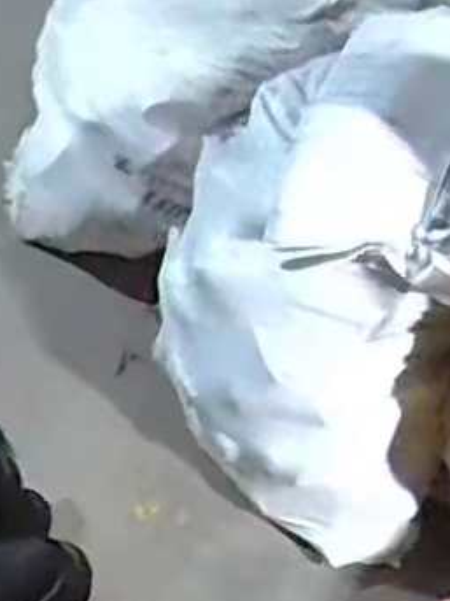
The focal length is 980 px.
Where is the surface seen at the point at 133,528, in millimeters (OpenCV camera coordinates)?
(-144, 360, 1537)

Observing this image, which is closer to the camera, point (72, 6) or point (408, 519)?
point (408, 519)

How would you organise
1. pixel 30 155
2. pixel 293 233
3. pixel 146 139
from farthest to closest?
pixel 30 155 > pixel 146 139 > pixel 293 233

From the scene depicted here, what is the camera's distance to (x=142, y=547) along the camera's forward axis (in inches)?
59.93

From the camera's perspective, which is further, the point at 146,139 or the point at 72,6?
the point at 72,6

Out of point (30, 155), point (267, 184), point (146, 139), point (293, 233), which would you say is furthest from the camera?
point (30, 155)

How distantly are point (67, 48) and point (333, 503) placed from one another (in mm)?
881

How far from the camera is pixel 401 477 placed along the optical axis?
136.5 cm

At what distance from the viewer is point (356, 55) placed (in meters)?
1.316

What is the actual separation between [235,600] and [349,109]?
26.41 inches

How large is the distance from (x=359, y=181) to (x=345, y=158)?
0.042 m

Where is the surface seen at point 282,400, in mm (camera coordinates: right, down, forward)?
(76, 132, 1284)

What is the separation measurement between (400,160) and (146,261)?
586 mm

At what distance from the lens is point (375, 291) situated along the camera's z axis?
1.229 metres

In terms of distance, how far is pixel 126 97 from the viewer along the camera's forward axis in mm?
1719

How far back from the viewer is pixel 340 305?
48.62 inches

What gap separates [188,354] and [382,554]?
40.8 centimetres

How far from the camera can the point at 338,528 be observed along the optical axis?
1.362m

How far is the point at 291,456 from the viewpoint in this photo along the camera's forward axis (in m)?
1.316

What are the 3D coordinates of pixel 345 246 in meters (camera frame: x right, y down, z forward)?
(0.138, -0.061, 1.125)

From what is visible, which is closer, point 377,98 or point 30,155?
point 377,98

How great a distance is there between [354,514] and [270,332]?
31.0 centimetres

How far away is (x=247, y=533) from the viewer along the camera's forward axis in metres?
1.376
